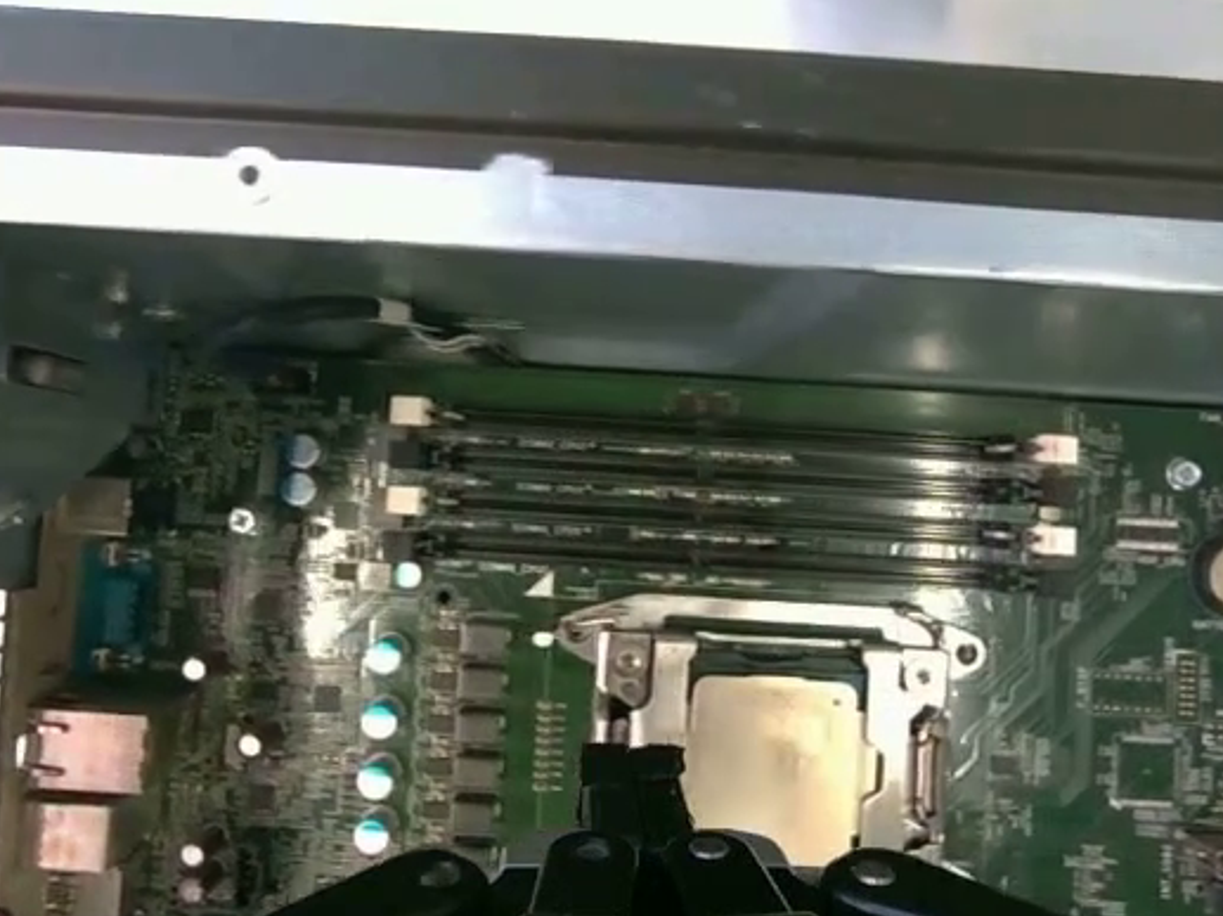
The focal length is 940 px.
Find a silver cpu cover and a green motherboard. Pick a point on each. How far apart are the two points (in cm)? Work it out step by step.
Silver cpu cover: pixel (800, 708), depth ≈ 21.6 cm
Green motherboard: pixel (365, 543), depth ≈ 22.6 cm
Gap across the image ≈ 10.9 cm
Depth gap = 22.6 - 21.6 = 1.0 cm
Total distance = √(gap across the image² + depth gap²) = √(10.9² + 1.0²) = 10.9 cm
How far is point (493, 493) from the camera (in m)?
0.224
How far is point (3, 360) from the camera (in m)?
0.138
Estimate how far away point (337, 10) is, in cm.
26.1
